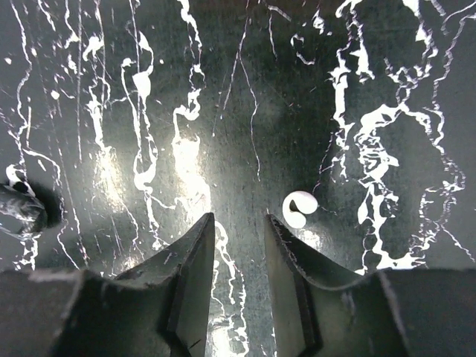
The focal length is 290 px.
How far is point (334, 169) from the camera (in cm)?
21.1
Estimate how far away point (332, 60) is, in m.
0.19
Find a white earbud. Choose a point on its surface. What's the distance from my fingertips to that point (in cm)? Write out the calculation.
Where the fingertips would meet: pixel (237, 219), depth ~ 14.9 cm
White earbud: pixel (305, 201), depth ~ 21.0 cm
Forward = object depth - fingertip depth = 21.0 - 14.9 = 6.1 cm
Right of the fingertips ~ 4.8 cm
Down from the fingertips ~ -0.5 cm
Total distance = sqrt(forward**2 + right**2 + down**2) = sqrt(6.1**2 + 4.8**2 + (-0.5)**2) = 7.8 cm
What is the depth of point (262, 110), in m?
0.21
